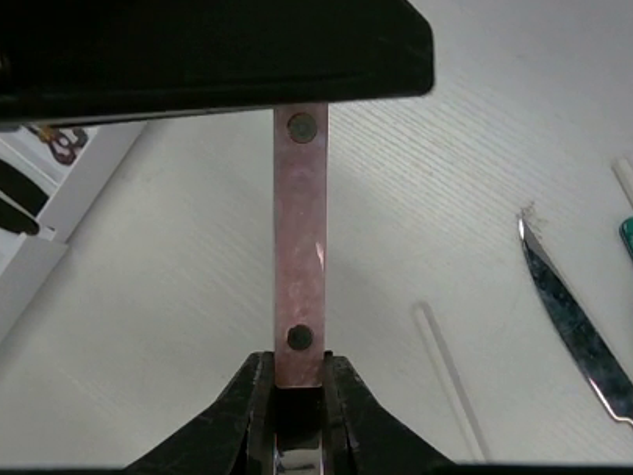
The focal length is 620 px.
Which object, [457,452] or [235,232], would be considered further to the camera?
[235,232]

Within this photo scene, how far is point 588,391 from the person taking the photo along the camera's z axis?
0.310 meters

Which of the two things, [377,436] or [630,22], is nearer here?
[377,436]

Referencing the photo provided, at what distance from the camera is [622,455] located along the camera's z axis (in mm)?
303

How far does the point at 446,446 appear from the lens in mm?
319

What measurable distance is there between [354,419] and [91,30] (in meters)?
0.073

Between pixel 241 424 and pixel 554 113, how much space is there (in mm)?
290

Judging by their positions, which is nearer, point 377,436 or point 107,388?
point 377,436

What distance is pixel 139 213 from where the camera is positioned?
37.2 centimetres

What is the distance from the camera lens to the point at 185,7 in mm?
99

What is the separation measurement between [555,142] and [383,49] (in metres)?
0.248

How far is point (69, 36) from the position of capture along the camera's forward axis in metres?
0.094

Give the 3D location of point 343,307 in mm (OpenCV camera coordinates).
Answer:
(15, 39, 340)

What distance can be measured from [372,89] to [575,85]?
0.854ft

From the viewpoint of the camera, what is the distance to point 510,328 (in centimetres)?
32.2

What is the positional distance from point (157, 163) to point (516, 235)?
0.212 metres

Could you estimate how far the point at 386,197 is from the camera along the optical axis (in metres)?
0.344

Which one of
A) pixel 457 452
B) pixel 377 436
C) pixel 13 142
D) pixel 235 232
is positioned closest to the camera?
pixel 377 436

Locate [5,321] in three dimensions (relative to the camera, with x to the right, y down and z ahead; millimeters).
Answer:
(-191, 51, 368)

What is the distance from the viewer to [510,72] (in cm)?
34.0

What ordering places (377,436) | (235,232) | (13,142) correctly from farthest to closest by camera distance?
(13,142) > (235,232) > (377,436)

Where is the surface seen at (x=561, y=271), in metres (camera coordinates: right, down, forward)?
(0.127, 0.018, 0.321)

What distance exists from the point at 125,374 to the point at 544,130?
0.896 ft
